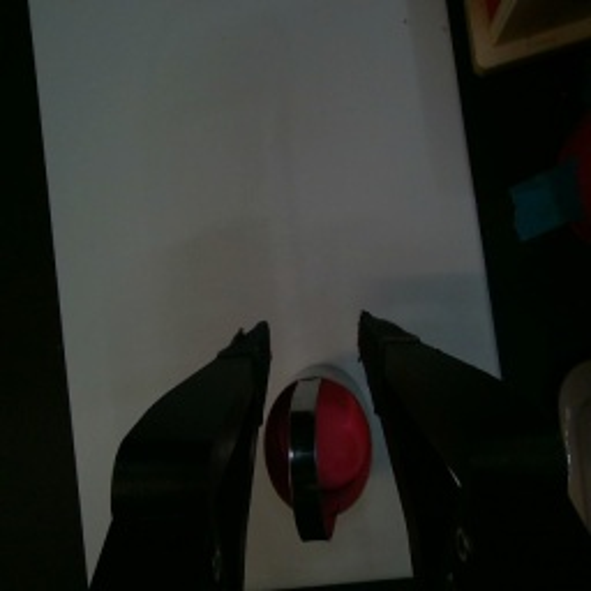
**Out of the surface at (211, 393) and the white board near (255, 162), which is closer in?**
The surface at (211, 393).

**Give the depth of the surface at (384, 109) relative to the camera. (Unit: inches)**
About 7.8 inches.

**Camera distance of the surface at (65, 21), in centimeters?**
About 24.0 centimeters.

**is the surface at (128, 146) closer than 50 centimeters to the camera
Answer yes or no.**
Yes.

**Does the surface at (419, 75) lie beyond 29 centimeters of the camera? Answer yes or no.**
No.

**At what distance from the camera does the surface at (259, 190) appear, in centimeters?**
About 21.1 centimeters.

